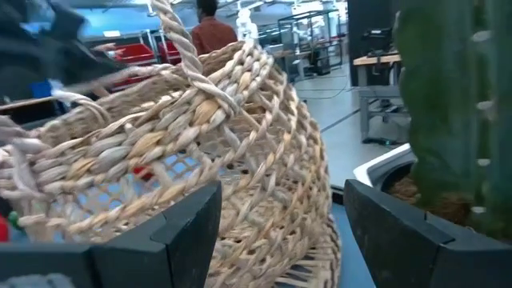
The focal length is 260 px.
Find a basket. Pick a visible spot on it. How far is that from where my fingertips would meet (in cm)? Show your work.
Where the fingertips would meet: pixel (282, 189), depth ~ 10.9 cm
Basket: pixel (212, 122), depth ~ 15.7 cm
Ahead = object depth - fingertip depth = 15.7 - 10.9 = 4.8 cm
Right of the fingertips ~ -3.8 cm
Down from the fingertips ~ -3.2 cm
Straight-line distance = sqrt(ahead**2 + right**2 + down**2) = sqrt(4.8**2 + (-3.8)**2 + (-3.2)**2) = 6.9 cm
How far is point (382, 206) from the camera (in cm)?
7.8
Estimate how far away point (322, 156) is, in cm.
22.1
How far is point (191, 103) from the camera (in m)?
0.16
